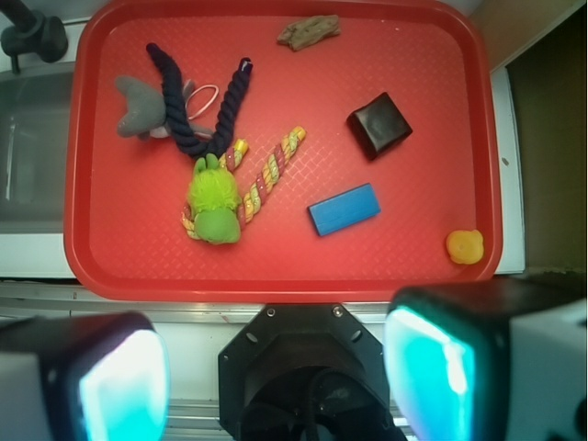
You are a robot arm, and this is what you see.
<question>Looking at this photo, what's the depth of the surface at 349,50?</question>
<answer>11.7 inches</answer>
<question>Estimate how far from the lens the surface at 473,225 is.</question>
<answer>11.5 inches</answer>
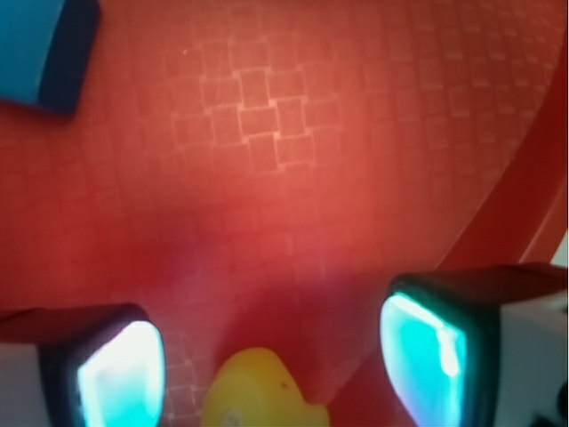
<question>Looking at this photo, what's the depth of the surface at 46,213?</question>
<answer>2.7 inches</answer>
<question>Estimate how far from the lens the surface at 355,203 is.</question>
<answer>3.1 inches</answer>
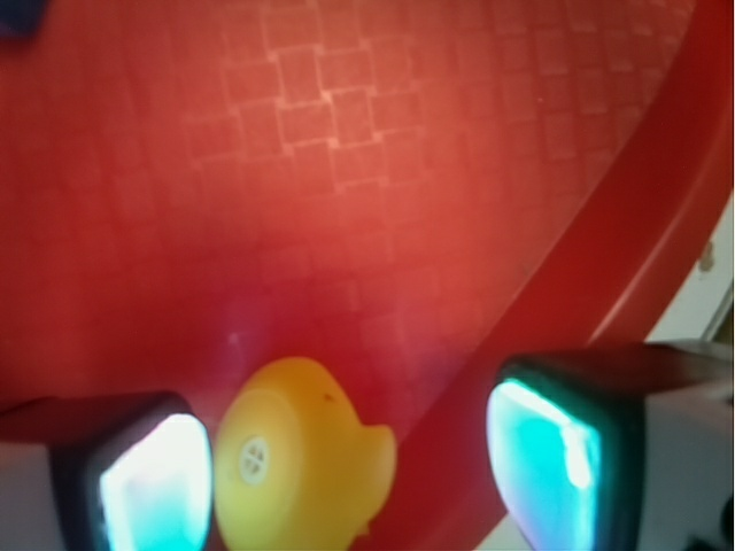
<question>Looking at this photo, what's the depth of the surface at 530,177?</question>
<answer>2.9 inches</answer>
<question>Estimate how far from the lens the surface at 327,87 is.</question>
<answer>2.6 inches</answer>
